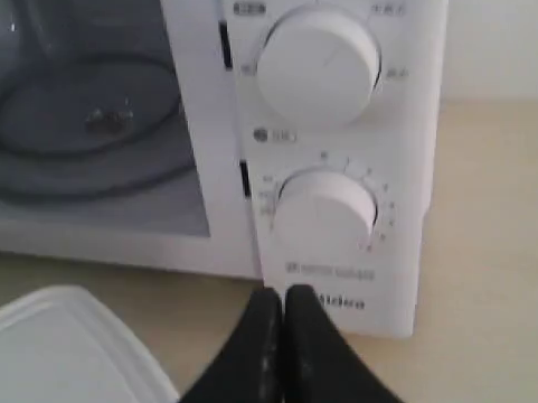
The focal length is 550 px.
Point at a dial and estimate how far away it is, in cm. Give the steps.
Pixel: (319, 66)
Edges: (282, 115), (356, 22)
Apparent size = sqrt((356 - 282)**2 + (115 - 22)**2) = 119 px
Actual size ~ 4.5 cm
Distance = focal length * actual size / apparent size = 550 * 4.5 / 119 = 20.8 cm
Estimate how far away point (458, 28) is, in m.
0.53
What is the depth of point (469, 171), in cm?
47.1
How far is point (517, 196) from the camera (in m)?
0.43
